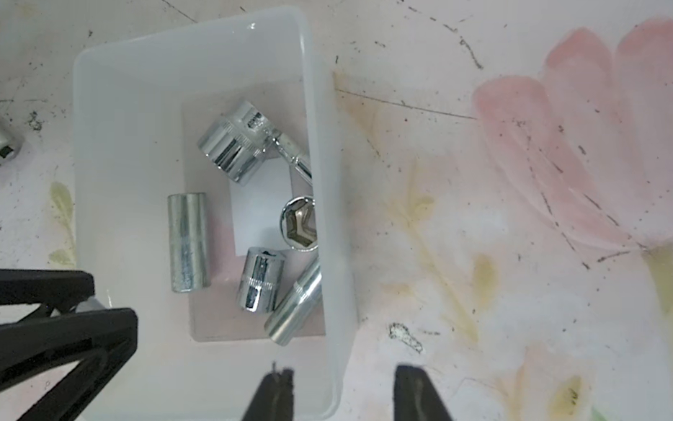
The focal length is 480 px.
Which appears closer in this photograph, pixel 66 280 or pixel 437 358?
pixel 66 280

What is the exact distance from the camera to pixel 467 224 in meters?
0.242

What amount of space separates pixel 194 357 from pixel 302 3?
0.190m

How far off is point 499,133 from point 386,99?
59 mm

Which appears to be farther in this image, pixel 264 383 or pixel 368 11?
pixel 368 11

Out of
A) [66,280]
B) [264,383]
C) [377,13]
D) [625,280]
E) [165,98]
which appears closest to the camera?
[264,383]

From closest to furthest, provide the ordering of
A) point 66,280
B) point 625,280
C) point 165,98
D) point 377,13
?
point 66,280 → point 625,280 → point 377,13 → point 165,98

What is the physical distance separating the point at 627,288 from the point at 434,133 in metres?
0.108

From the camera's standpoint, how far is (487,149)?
0.782ft

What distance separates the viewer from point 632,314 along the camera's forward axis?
8.96 inches

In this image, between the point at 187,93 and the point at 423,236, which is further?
the point at 187,93

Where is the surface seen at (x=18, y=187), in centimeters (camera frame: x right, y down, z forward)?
(-19.9, -1.5, 30.6)

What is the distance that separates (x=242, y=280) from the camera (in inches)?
9.92

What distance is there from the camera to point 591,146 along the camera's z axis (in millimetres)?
227

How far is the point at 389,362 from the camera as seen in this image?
0.833 feet

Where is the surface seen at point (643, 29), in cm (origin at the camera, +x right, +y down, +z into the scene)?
(14.6, -8.1, 21.9)

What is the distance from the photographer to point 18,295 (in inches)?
6.28

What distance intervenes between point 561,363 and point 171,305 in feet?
0.656

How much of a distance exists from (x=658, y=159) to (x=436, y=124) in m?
0.101

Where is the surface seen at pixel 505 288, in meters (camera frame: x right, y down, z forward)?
(0.080, 0.032, 0.239)

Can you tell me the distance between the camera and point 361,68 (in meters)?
0.251

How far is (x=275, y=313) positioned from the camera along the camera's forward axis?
0.251 metres

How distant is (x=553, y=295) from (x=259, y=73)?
7.12 inches
